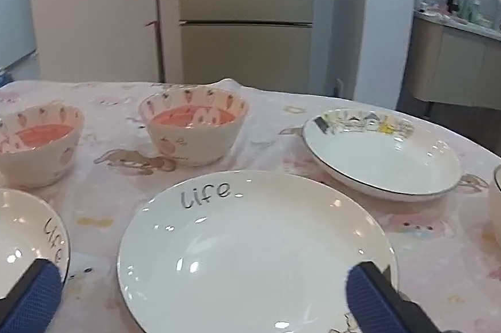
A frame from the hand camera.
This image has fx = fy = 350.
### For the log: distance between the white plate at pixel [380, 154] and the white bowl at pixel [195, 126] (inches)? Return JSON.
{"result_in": 9.6}

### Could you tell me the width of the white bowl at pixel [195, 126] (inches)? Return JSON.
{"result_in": 3.9}

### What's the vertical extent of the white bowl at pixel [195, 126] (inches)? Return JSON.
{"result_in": 2.2}

